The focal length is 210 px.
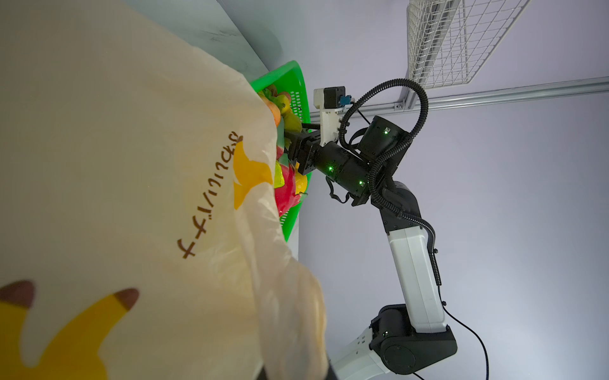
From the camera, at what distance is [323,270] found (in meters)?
0.83

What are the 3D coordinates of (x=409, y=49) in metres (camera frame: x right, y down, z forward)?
(0.186, -0.216, 0.360)

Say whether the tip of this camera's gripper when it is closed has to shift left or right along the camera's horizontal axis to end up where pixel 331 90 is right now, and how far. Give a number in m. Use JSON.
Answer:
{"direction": "right", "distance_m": 0.053}

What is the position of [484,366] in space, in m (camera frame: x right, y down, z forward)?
(0.570, 0.518, 0.658)

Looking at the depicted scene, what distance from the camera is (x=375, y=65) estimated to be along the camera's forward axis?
57.4cm

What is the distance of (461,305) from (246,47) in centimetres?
92.8

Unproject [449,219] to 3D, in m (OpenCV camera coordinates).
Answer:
(0.504, 0.101, 0.715)

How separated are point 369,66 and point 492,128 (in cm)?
47.2

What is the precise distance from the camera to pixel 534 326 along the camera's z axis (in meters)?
0.63

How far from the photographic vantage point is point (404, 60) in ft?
1.81

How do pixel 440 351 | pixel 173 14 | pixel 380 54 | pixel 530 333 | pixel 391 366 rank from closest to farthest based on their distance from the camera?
pixel 173 14 → pixel 440 351 → pixel 391 366 → pixel 380 54 → pixel 530 333

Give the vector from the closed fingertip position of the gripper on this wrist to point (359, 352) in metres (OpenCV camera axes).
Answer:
(0.119, 0.253, 0.325)

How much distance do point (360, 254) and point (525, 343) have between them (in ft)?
1.68

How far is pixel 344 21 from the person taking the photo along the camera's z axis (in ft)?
1.45

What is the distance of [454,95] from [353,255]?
0.62 metres

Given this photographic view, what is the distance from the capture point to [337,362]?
1.484 ft

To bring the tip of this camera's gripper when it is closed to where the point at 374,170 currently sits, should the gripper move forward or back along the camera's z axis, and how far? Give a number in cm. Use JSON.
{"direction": "forward", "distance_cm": 24.4}

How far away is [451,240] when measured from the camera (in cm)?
70.9

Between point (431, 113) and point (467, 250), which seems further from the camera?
point (431, 113)

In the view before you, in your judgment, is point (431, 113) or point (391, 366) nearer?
point (391, 366)

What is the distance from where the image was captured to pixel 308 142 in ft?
1.22

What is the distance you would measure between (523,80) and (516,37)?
234 mm

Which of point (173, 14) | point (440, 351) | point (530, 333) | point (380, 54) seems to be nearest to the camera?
point (173, 14)

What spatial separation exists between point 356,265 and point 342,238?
0.343 feet

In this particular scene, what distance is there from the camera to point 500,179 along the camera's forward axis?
2.234 feet

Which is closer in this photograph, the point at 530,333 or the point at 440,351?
the point at 440,351

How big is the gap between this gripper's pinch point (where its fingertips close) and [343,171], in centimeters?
28.9
